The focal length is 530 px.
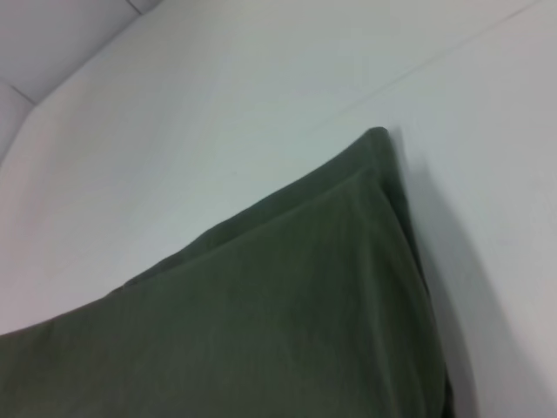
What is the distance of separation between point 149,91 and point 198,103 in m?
0.17

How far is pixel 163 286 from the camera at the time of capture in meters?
0.42

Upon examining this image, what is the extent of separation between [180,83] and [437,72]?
1.317 ft

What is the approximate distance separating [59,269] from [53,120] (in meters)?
0.52

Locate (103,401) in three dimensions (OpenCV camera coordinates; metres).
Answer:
(-0.134, 0.142, 0.397)

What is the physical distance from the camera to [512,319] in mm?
241

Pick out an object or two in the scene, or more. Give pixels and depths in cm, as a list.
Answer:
- shirt [287, 305]: 32.0 cm

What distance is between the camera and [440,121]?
1.101 ft

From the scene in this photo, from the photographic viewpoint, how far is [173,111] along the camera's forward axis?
0.64m

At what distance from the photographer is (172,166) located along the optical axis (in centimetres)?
55.7

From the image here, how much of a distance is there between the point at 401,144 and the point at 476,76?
62 millimetres

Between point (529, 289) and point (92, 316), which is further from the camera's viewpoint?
point (92, 316)

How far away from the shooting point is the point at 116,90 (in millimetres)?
860

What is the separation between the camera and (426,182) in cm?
31.5

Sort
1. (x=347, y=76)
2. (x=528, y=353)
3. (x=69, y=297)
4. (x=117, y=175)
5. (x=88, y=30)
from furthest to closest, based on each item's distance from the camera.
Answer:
(x=88, y=30) > (x=117, y=175) > (x=69, y=297) > (x=347, y=76) > (x=528, y=353)

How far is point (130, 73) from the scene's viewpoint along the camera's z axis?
854 mm

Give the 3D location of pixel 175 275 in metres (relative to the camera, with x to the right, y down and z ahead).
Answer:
(-0.086, 0.051, 0.423)

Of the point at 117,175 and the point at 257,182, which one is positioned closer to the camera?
the point at 257,182
